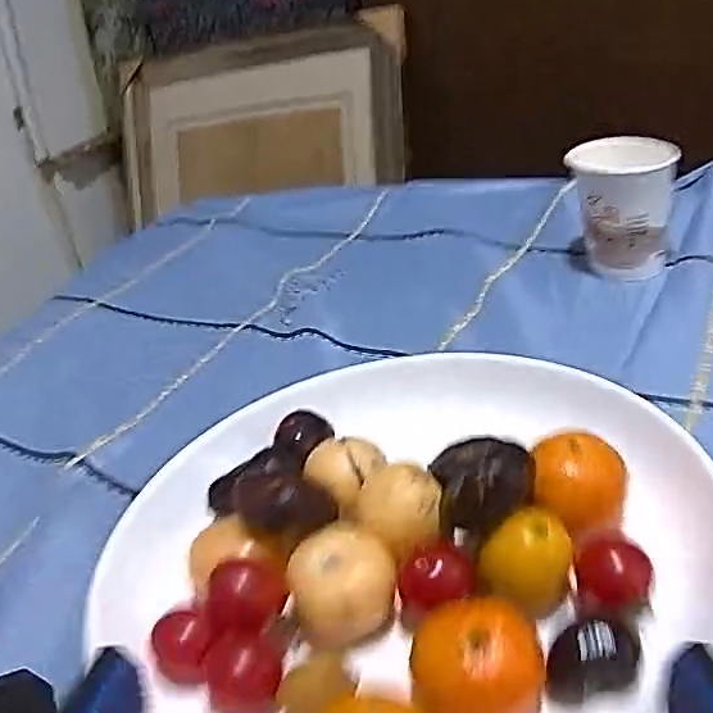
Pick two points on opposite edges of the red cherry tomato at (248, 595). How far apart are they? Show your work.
Real size ~ 3.1 cm
Endpoints: (205, 597), (287, 594)
Size in the image = sqrt((287 - 205)**2 + (597 - 594)**2) = 82 px
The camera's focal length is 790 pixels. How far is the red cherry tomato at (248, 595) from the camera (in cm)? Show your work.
Distance from the camera = focal length * real size / size in the image = 790 * 3.1 / 82 = 29.9 cm
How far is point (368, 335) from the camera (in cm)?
50.4
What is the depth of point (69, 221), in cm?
155.6
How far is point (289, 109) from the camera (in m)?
1.397
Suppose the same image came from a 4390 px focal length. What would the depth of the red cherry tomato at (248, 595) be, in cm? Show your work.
Distance from the camera = focal length * real size / size in the image = 4390 * 3.1 / 82 = 166.0 cm
